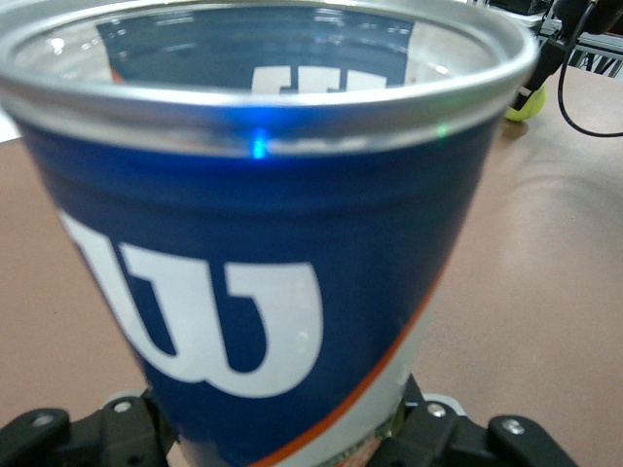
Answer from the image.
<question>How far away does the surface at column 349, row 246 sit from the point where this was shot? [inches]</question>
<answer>2.7in.</answer>
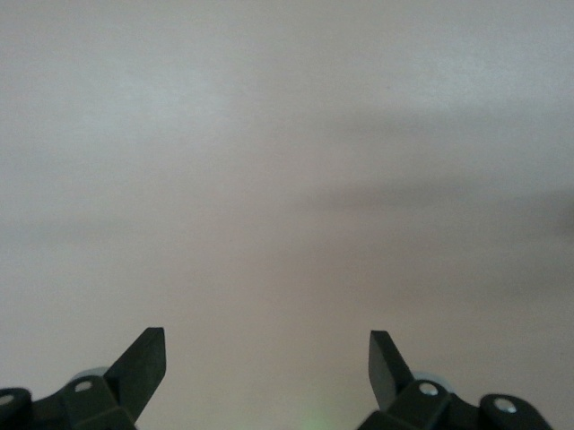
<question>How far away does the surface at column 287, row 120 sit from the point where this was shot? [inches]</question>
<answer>19.5in.</answer>
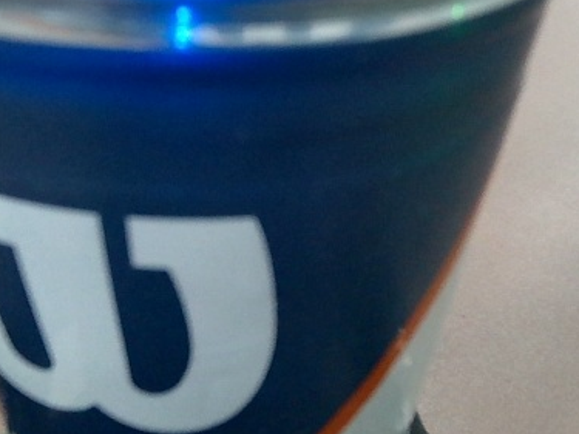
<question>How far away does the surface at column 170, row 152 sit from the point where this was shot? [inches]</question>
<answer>2.4in.</answer>
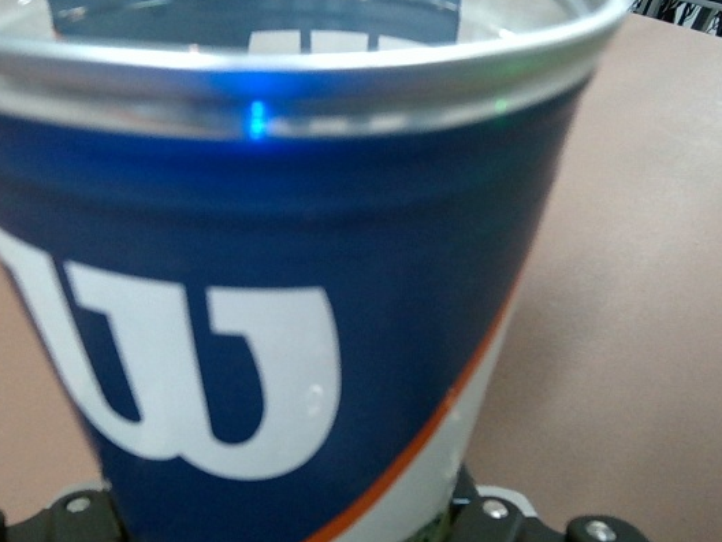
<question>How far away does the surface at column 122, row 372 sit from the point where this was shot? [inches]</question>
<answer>2.7in.</answer>
